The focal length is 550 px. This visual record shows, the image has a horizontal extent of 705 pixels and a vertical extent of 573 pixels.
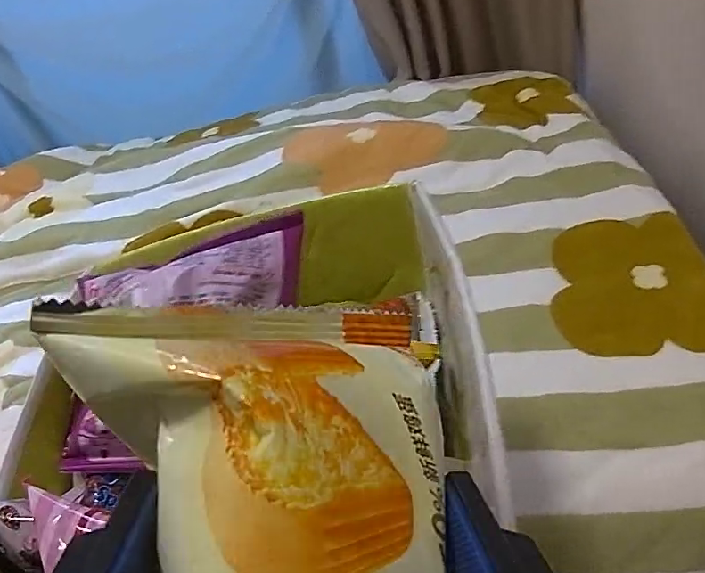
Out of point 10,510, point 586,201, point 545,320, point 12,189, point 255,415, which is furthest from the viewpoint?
point 12,189

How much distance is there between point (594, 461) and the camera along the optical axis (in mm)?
507

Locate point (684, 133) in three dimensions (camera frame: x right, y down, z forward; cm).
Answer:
(62.1, -29.8, 85.6)

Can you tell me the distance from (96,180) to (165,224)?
1.114ft

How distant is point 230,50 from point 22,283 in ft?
2.831

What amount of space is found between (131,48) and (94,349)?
1547mm

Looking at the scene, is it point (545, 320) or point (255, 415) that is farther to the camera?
point (545, 320)

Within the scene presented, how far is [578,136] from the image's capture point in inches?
36.49

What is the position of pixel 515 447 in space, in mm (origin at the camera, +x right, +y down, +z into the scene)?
(173, 164, 537)

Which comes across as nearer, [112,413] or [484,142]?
[112,413]

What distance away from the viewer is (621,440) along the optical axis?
0.513 metres

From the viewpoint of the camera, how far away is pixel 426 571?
0.095 metres

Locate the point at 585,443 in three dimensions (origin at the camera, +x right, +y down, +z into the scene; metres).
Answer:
(0.248, 0.157, 0.521)

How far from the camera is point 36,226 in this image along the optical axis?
105.7cm

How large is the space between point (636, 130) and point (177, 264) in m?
1.115

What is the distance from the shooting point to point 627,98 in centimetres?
105.5

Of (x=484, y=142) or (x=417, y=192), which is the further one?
(x=484, y=142)

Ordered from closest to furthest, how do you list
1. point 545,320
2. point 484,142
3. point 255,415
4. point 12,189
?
point 255,415, point 545,320, point 484,142, point 12,189

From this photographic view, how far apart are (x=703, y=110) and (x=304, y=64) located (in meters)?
1.059

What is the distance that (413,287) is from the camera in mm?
398

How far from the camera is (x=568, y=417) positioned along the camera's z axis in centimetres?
54.5

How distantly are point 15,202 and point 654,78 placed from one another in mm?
1461

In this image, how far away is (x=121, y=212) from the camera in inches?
40.79
